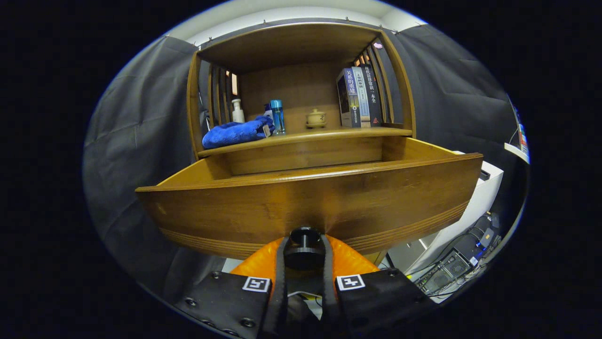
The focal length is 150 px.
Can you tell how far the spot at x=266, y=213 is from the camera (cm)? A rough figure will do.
13 cm.

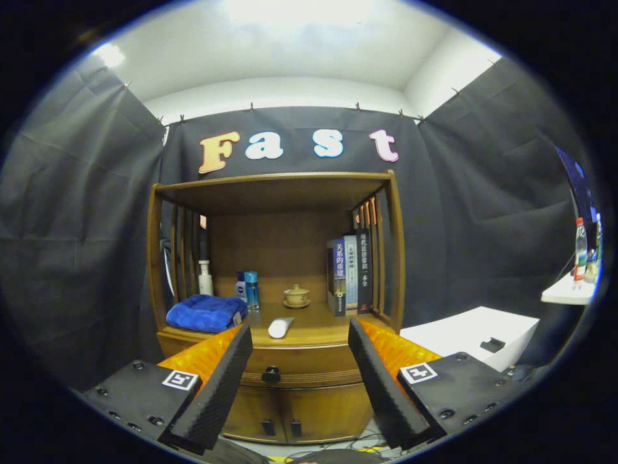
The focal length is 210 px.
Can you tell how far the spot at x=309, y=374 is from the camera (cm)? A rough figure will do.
35 cm.

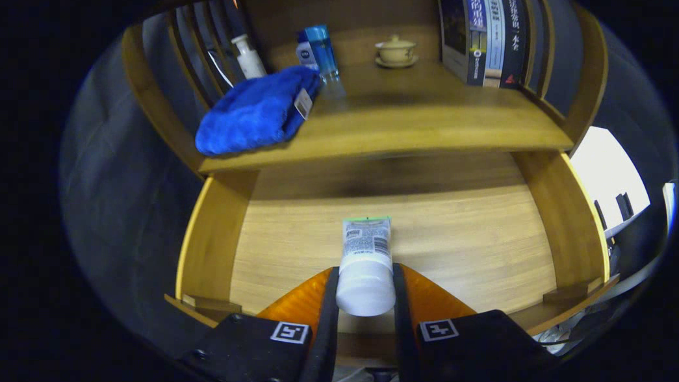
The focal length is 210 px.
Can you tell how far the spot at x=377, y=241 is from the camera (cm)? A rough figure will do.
16 cm.

